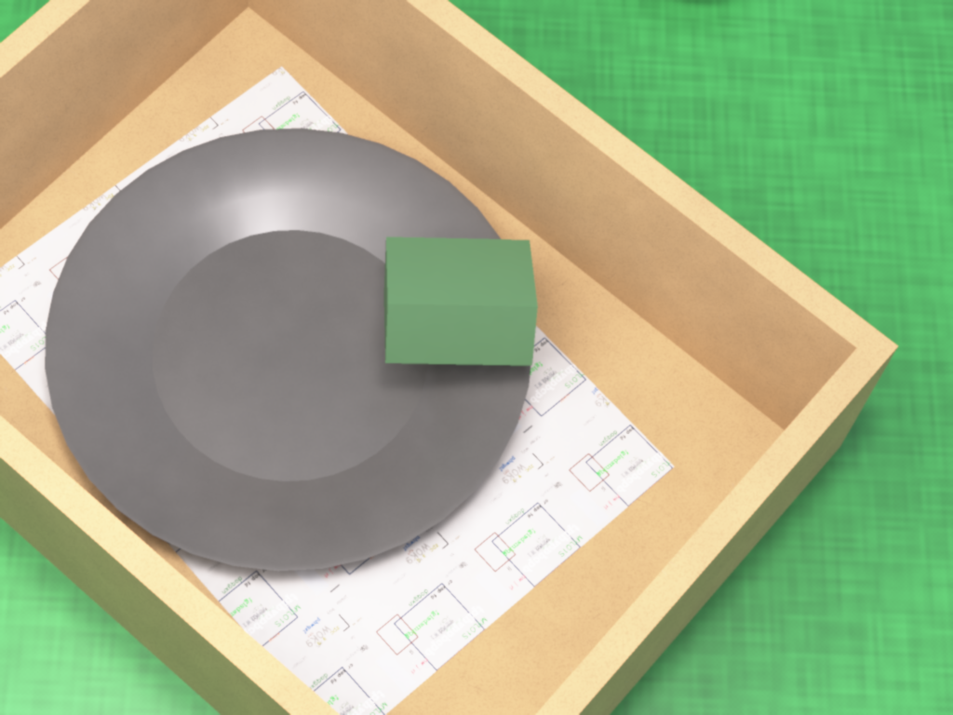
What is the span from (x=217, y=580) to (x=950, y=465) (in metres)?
0.363

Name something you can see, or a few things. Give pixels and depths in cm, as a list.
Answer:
- plate [269,354]: 105.1 cm

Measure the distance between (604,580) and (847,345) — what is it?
0.546ft

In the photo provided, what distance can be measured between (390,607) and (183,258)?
20.7cm

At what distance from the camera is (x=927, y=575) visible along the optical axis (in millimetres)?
1031

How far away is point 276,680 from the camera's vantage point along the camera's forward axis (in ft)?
2.850

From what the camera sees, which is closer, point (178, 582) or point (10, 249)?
point (178, 582)

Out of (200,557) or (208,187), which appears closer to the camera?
(200,557)

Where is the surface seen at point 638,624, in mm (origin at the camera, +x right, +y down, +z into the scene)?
(67, 111, 887)

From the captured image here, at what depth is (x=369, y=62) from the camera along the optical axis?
108.2 centimetres

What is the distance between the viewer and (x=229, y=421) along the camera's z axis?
3.395 ft

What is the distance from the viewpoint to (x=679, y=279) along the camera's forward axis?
40.03 inches

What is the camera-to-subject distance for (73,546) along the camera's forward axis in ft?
3.070

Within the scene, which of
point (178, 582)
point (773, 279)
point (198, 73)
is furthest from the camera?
point (198, 73)

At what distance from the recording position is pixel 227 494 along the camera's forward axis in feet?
3.328

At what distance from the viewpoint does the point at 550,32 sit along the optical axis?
1.145 m

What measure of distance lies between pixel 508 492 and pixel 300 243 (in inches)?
6.55

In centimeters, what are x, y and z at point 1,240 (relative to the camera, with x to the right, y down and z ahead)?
(-23.8, -5.9, 107.2)
